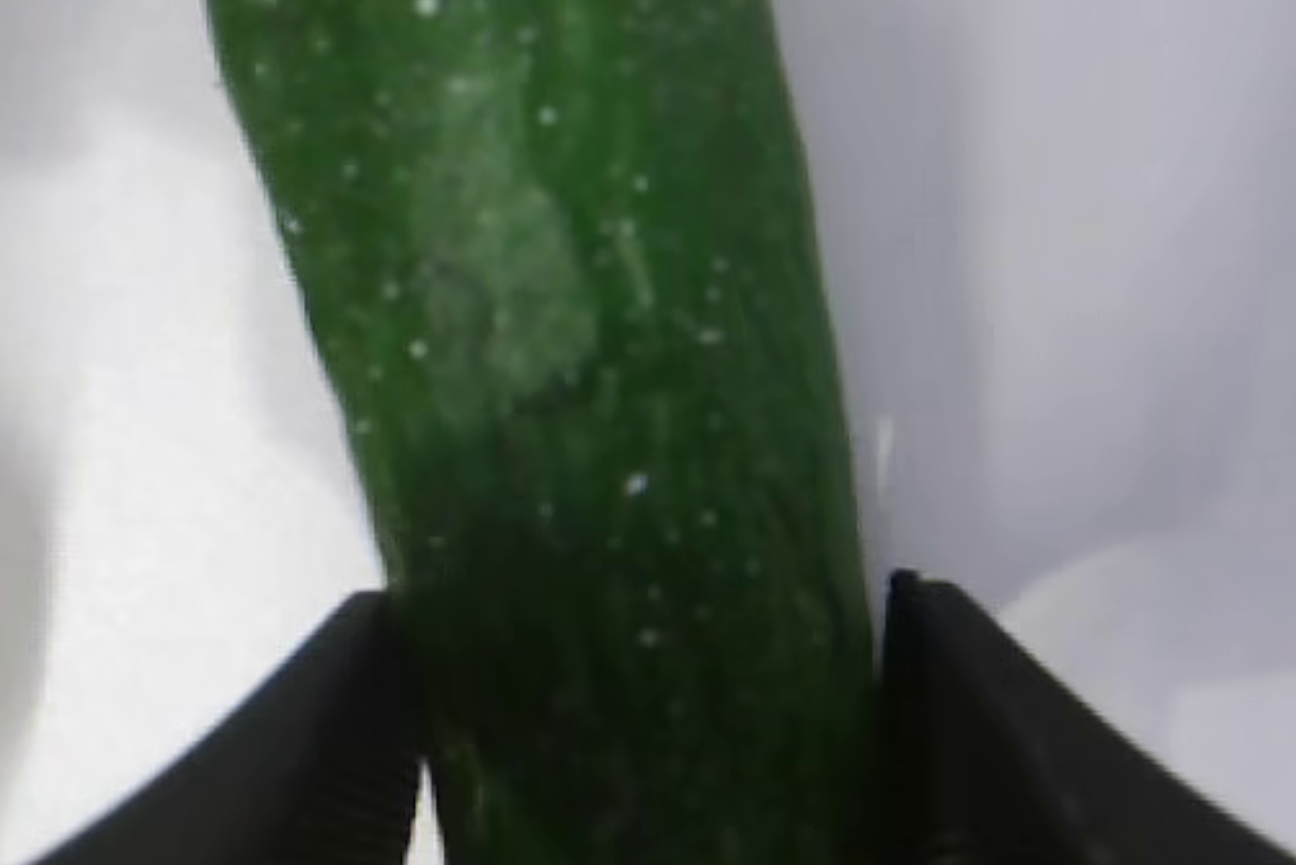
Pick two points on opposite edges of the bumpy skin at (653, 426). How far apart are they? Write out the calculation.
True span ≈ 3.8 cm
Endpoints: (367, 490), (836, 386)
Span in pixels = sqrt((836 - 367)^2 + (490 - 386)^2) = 480 px
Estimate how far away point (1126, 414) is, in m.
0.126
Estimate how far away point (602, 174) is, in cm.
8.7
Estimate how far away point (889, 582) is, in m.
0.126
